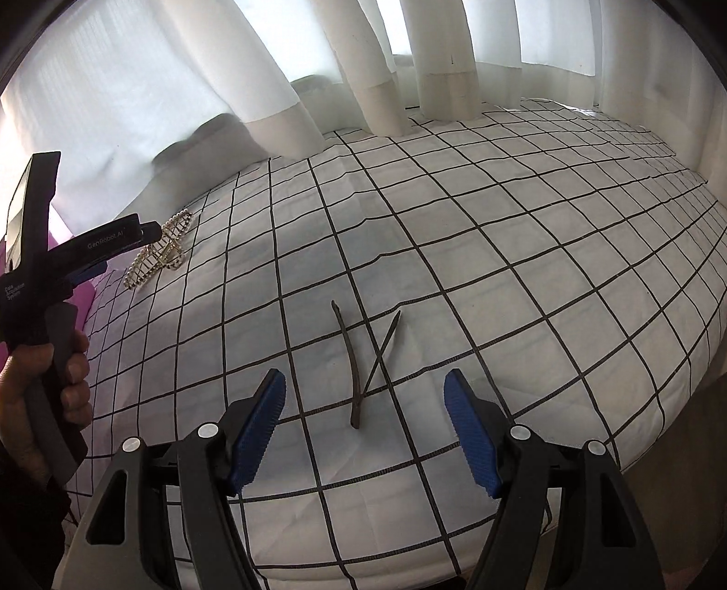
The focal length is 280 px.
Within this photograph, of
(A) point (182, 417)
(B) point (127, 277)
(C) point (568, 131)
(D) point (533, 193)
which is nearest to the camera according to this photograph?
(A) point (182, 417)

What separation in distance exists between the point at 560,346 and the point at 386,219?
5.63 inches

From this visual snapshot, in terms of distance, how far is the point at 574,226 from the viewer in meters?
0.16

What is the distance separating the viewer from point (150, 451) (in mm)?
58

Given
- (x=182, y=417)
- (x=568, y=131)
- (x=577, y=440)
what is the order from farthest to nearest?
1. (x=568, y=131)
2. (x=182, y=417)
3. (x=577, y=440)

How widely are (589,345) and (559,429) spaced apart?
0.166 ft

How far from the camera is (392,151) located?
0.26m

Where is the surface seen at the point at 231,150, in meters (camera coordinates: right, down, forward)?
(-0.174, -0.194, 0.310)

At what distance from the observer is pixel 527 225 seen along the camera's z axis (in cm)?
17.1

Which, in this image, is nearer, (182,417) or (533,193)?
(182,417)

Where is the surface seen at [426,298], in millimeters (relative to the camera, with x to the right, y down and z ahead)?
(35, 2, 155)

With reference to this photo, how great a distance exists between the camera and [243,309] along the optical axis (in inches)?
7.18

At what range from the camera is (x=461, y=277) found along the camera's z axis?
159mm

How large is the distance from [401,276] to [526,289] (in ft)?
0.25

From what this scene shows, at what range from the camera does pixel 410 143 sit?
269 millimetres

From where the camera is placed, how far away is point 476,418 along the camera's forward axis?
7.8cm

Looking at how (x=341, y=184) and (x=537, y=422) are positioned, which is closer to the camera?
(x=537, y=422)

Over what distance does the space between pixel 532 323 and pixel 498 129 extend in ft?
0.85

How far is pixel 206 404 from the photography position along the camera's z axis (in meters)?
0.14

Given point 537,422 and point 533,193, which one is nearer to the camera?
point 537,422

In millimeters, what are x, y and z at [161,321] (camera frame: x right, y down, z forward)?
(-175, 21, 199)

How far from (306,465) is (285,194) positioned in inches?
9.10

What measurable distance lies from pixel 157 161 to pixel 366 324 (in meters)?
0.36
